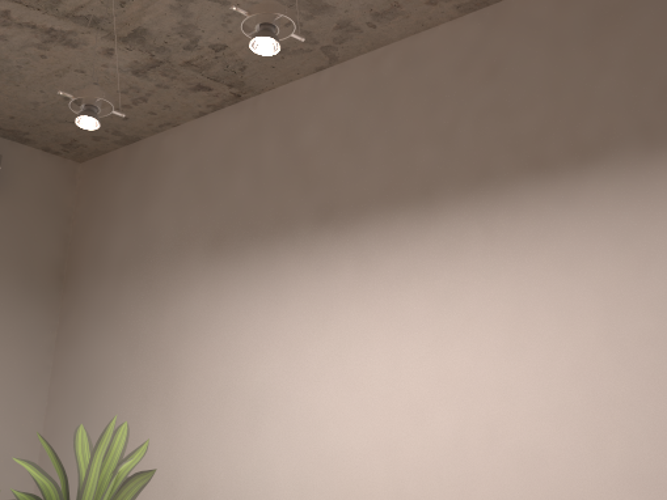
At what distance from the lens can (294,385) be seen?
147 inches

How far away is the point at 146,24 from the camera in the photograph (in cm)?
377

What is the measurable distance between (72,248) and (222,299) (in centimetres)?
122

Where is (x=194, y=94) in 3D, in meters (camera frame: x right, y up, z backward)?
(-0.52, 0.58, -4.32)

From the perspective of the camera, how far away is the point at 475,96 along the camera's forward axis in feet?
11.3

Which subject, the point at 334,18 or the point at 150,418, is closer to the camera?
the point at 334,18

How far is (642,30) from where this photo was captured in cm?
305

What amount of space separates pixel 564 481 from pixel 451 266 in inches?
28.8

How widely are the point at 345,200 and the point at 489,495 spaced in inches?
44.8

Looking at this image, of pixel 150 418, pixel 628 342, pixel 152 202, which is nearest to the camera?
pixel 628 342

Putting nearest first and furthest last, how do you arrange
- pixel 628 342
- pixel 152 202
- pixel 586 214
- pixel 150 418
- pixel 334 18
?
pixel 628 342 → pixel 586 214 → pixel 334 18 → pixel 150 418 → pixel 152 202

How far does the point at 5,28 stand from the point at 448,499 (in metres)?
2.15

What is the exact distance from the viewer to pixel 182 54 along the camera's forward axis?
13.0ft

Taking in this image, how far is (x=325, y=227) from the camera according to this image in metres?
3.80

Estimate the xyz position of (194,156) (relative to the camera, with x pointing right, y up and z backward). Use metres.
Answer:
(-0.54, 0.37, -4.50)

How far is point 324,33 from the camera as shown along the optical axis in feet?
12.3

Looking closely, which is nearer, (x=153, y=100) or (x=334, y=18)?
(x=334, y=18)

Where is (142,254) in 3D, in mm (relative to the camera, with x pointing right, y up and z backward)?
(-771, -19, -4620)

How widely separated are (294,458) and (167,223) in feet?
4.24

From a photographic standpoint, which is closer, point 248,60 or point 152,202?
point 248,60

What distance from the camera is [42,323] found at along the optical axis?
4956mm

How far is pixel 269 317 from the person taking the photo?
12.8 ft

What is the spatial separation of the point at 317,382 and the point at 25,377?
5.78 feet
